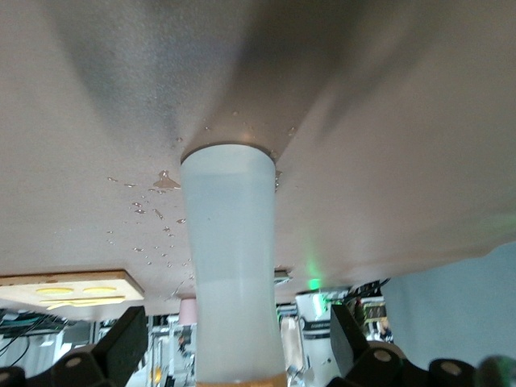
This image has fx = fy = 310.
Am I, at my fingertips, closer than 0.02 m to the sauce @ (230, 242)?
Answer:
no
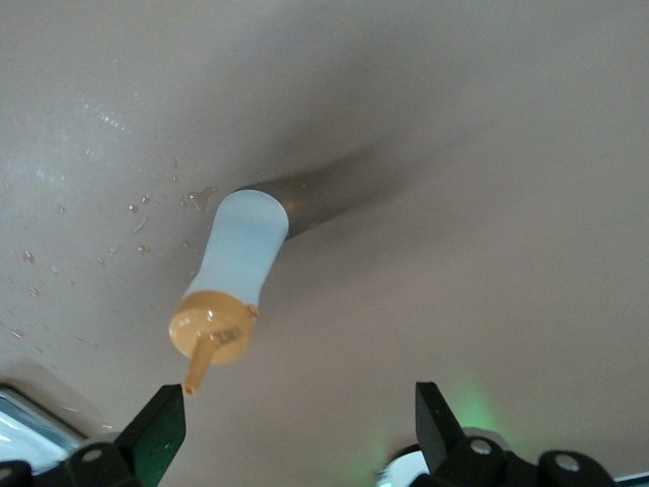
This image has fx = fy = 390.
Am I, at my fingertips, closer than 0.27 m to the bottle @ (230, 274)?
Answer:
yes
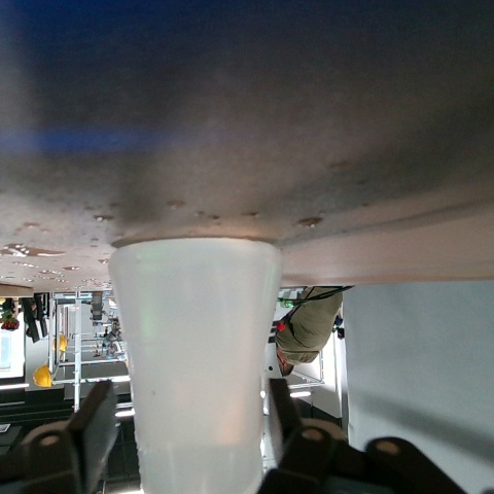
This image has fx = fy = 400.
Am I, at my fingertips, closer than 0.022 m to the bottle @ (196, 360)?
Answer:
no
